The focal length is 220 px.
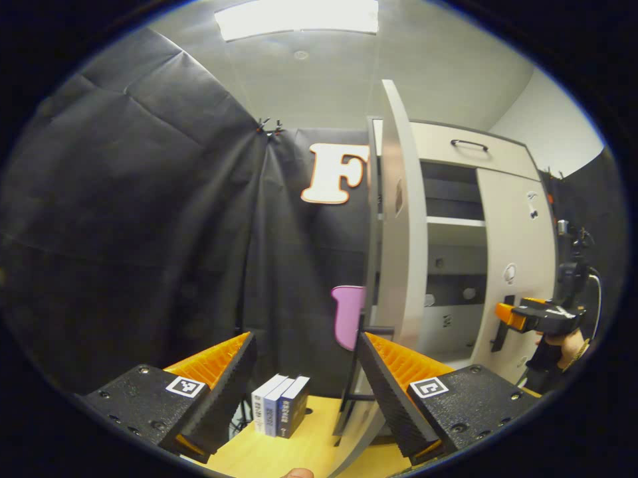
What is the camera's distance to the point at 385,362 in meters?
0.097

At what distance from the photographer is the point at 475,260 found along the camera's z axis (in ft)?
1.873

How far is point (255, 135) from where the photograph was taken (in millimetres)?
722

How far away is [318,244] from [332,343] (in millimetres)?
401

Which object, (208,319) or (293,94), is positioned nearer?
(208,319)

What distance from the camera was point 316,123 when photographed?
5.909ft

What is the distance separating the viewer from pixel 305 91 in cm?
138.3

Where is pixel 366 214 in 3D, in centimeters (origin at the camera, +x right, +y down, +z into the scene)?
(16.1, -9.5, 70.0)

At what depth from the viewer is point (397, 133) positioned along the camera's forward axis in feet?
0.592

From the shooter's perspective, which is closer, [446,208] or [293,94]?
[446,208]

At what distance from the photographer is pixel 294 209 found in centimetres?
75.5

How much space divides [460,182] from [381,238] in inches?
13.20

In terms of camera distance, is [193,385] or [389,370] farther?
[389,370]

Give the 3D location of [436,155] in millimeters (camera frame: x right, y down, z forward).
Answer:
(261, -209, 386)

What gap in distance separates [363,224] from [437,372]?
64.3cm

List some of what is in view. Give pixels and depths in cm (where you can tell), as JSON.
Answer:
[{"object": "wooden table", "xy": [269, 451]}, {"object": "cabinet", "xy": [462, 142], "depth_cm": 37.8}]

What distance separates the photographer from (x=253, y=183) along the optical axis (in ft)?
2.284

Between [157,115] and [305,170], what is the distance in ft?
1.902
